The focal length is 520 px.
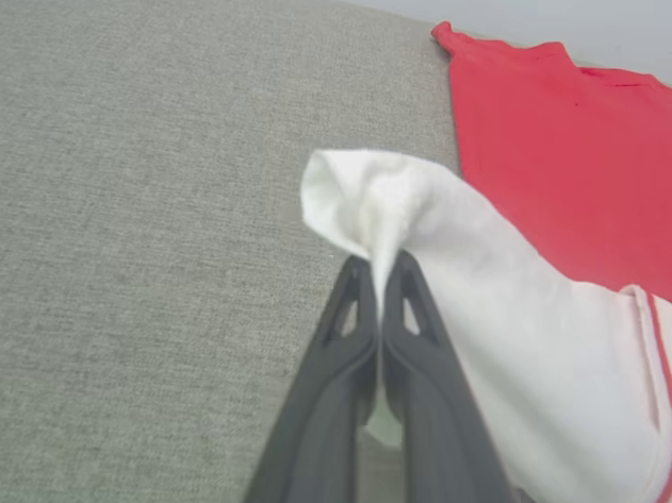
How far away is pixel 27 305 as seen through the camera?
0.604ft

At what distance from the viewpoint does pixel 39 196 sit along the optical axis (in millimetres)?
213

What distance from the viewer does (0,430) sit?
0.161 metres

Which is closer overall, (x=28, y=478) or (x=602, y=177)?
(x=28, y=478)

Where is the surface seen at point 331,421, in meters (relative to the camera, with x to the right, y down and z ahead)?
(-0.001, 0.022, 0.067)

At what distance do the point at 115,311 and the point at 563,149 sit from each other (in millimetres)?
252

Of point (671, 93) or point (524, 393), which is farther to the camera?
point (671, 93)

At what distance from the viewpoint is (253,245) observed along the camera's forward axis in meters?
0.212

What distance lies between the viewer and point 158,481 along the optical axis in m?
0.159

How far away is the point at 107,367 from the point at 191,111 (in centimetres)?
13.7

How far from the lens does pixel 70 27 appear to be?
30.4 centimetres

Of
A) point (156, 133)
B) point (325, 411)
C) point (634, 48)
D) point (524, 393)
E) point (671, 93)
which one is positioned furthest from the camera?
point (634, 48)

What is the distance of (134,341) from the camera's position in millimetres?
181

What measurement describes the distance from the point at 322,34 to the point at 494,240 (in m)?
0.287

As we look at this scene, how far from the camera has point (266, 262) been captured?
0.208m

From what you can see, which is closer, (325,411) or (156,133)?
(325,411)

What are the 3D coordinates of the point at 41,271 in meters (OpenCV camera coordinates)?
(-0.102, 0.007, 0.192)

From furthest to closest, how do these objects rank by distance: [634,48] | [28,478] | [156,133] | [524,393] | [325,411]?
[634,48], [156,133], [28,478], [524,393], [325,411]

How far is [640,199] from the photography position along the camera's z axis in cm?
27.6

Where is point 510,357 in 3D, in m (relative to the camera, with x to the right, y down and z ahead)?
(0.039, 0.024, 0.113)

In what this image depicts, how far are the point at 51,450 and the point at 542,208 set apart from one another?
0.223 metres

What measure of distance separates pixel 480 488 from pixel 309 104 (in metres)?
0.251

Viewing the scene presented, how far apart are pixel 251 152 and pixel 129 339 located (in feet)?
0.345
